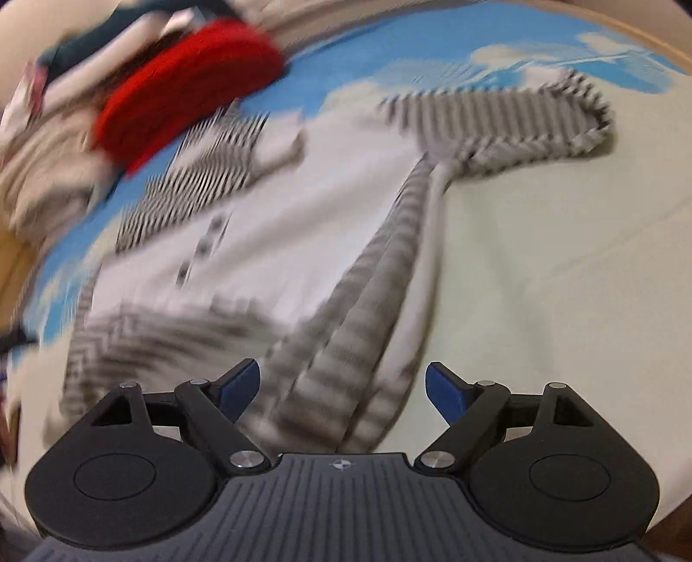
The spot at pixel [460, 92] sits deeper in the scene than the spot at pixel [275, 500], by 25.5 cm.
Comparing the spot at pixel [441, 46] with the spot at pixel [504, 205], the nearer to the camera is the spot at pixel [504, 205].
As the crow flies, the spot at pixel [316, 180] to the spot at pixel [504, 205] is 19.3 cm.
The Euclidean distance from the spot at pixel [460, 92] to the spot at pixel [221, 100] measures 69.1 cm.
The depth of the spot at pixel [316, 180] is 33.4 cm.
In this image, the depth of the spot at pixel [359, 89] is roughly 46.8 cm.
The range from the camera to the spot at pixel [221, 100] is 73.1 cm.
